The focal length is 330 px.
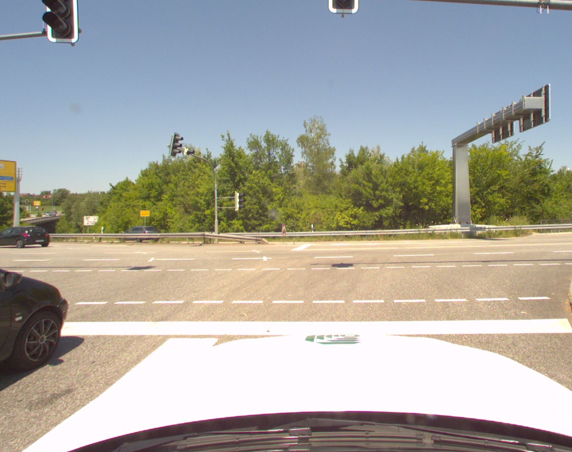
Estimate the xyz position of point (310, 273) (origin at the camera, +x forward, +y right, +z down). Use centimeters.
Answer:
(848, 64, 117)

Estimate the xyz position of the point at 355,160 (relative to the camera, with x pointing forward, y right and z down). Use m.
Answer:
(32.32, 6.99, -6.38)

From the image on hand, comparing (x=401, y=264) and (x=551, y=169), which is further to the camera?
(x=551, y=169)

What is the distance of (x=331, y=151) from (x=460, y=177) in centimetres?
1657

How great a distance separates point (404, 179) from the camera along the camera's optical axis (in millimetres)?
27689

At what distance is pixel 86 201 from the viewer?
8064 centimetres

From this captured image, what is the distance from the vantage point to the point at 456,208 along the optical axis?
84.5 feet

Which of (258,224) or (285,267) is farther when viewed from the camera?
(258,224)

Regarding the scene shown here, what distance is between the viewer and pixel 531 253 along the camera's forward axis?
1067 cm

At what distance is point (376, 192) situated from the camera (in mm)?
26977

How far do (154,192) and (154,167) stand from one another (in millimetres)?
4717

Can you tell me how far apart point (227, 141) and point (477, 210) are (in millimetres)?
24610

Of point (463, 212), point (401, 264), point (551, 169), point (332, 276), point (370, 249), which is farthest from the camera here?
point (551, 169)

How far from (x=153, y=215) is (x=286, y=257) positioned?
102 ft

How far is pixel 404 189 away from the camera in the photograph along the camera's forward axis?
89.8 feet

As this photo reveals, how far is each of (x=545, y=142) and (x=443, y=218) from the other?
11779 millimetres

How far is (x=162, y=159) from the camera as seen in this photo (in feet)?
151

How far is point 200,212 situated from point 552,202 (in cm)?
3647

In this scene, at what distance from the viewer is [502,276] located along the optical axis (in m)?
6.80

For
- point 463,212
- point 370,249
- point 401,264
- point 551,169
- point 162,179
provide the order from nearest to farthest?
point 401,264, point 370,249, point 463,212, point 551,169, point 162,179

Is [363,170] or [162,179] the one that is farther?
[162,179]

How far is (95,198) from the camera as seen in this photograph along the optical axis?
8330cm

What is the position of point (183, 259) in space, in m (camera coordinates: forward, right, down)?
(13.30, -3.78, 1.23)
